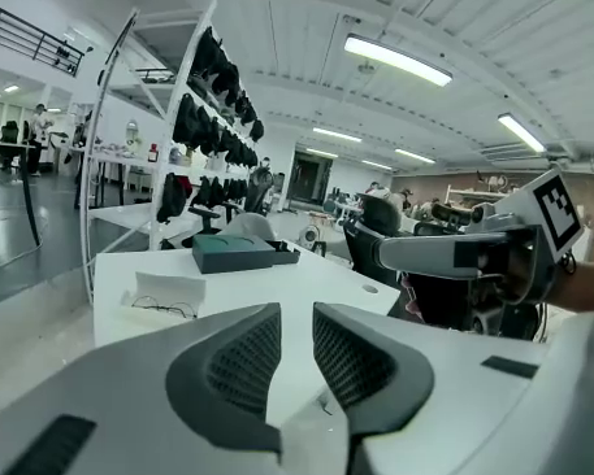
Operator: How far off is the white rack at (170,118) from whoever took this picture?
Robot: 748mm.
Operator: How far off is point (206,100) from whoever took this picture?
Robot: 1252mm.
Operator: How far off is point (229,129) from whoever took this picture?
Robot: 1479mm.
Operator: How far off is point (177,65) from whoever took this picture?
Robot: 1085mm.
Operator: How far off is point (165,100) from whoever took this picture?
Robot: 895mm.
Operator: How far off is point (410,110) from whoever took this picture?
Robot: 2942mm.
